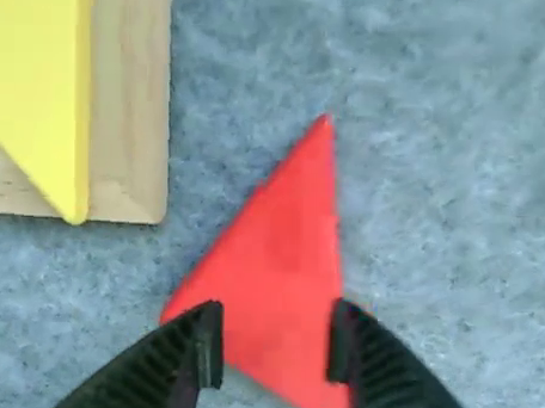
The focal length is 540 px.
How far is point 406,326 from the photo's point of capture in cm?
15.2

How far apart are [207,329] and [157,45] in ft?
0.20

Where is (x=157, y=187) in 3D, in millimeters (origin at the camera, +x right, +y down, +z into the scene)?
(-28, -4, 131)

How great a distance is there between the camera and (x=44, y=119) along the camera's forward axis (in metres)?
0.12

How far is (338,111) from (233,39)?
0.099 feet

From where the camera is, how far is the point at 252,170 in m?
0.14

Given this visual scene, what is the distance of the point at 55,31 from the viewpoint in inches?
4.57

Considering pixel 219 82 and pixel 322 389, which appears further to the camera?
pixel 322 389

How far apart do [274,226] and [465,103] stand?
0.06m

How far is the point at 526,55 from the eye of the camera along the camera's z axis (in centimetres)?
12.8

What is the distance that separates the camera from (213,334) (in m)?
0.11

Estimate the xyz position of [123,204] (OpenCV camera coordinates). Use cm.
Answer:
(-3.7, 0.0, 13.1)

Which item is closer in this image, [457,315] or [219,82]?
[219,82]

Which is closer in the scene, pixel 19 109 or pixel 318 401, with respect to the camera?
pixel 19 109

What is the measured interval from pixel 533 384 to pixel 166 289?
0.359 ft

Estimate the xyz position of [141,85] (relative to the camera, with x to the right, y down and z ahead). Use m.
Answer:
(-0.030, -0.027, 0.122)

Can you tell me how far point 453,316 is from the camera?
15.1 cm

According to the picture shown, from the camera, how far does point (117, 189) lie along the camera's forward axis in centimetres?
13.0

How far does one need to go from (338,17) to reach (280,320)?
0.254ft

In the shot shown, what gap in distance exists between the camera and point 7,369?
15.6cm

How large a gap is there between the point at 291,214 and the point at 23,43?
0.234 ft
